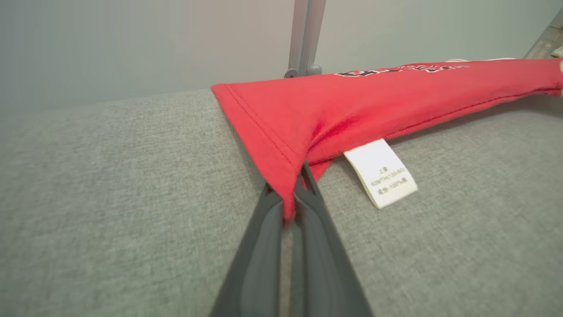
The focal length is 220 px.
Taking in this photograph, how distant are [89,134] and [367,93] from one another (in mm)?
179

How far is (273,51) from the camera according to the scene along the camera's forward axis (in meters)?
0.461

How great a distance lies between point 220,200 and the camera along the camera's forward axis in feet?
0.318

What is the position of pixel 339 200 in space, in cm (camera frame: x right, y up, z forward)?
(2.8, -2.3, 10.2)

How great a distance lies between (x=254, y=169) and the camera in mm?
112

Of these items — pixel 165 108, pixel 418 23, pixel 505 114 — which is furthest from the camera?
pixel 418 23

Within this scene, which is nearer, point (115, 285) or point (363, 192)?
point (115, 285)

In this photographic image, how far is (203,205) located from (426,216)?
103mm

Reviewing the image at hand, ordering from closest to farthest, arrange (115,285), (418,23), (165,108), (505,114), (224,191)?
(115,285), (224,191), (165,108), (505,114), (418,23)

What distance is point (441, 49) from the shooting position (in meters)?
0.622

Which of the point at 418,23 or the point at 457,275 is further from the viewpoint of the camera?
the point at 418,23

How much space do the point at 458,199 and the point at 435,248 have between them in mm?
36

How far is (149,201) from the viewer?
94 millimetres

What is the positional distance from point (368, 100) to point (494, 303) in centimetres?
11.4

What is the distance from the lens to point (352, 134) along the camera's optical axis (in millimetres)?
120

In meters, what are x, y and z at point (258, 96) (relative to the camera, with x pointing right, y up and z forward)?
(-0.016, 0.041, 0.158)

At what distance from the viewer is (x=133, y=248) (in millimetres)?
80

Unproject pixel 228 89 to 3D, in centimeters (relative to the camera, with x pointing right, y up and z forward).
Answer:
(-4.0, 4.9, 16.6)

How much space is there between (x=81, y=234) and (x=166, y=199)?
3.3 centimetres

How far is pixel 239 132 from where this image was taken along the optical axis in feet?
0.395

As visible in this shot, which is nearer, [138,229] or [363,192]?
[138,229]

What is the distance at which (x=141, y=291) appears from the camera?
7.0 centimetres

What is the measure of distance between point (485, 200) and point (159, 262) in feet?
0.508
